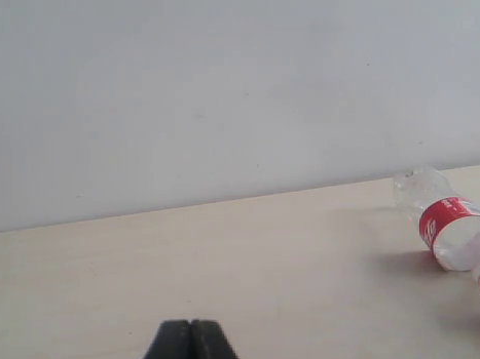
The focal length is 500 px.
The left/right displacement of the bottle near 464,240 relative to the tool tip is twenty-six centimetres to the right.
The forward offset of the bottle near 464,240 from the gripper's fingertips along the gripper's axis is thirty-four centimetres.
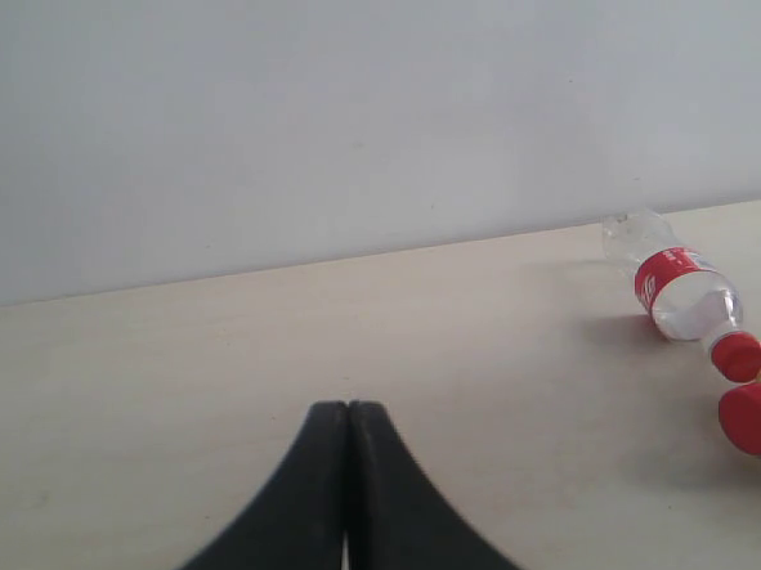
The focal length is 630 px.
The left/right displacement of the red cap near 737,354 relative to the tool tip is twenty-four centimetres to the right.
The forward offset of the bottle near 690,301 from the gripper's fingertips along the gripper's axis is thirty-four centimetres.
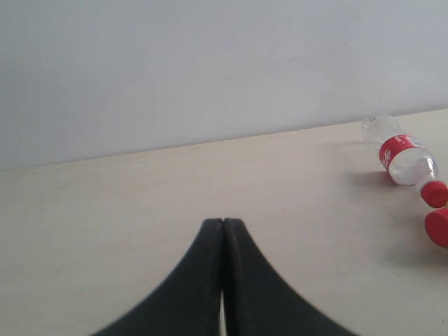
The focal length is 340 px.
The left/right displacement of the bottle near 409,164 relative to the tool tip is twenty-six centimetres to the right.
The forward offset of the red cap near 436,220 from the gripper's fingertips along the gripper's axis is twenty-three centimetres.
